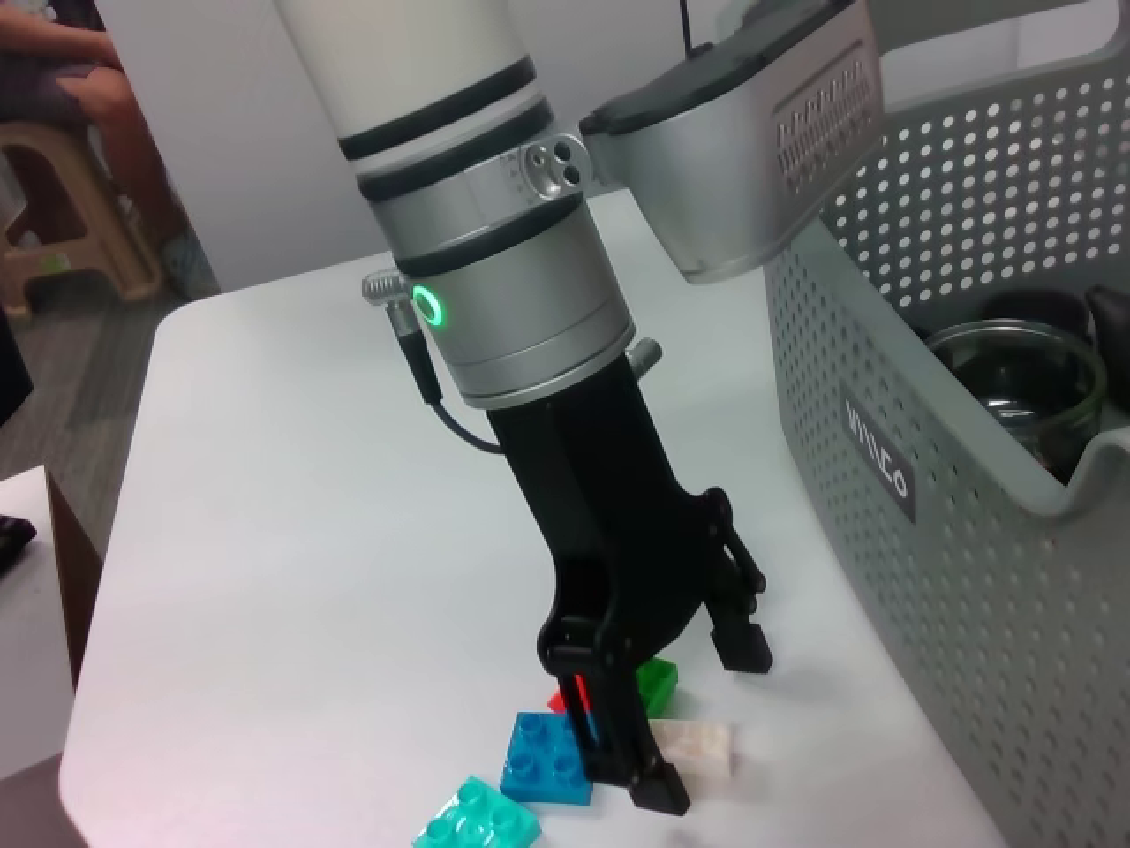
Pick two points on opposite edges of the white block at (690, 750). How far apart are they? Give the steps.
Physical size ≈ 1.8 cm
Endpoints: (689, 773), (692, 720)
Size in pixels = √((692 − 689)² + (773 − 720)²) = 53 px
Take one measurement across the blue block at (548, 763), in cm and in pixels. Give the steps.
Physical size ≈ 3.1 cm
Endpoints: (546, 801), (551, 714)
Size in pixels = √((551 − 546)² + (801 − 714)²) = 87 px
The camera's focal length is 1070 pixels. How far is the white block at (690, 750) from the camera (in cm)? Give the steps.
Distance from the camera = focal length × physical size / size in pixels = 1070 × 1.8 / 53 = 36.3 cm
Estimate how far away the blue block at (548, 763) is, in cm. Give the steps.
Distance from the camera = focal length × physical size / size in pixels = 1070 × 3.1 / 87 = 38.1 cm
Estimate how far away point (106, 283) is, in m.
2.497
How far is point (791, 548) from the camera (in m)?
0.444
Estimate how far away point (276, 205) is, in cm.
79.0
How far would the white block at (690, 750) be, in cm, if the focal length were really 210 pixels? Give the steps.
Distance from the camera = focal length × physical size / size in pixels = 210 × 1.8 / 53 = 7.1 cm
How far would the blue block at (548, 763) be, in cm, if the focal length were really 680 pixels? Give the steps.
Distance from the camera = focal length × physical size / size in pixels = 680 × 3.1 / 87 = 24.2 cm
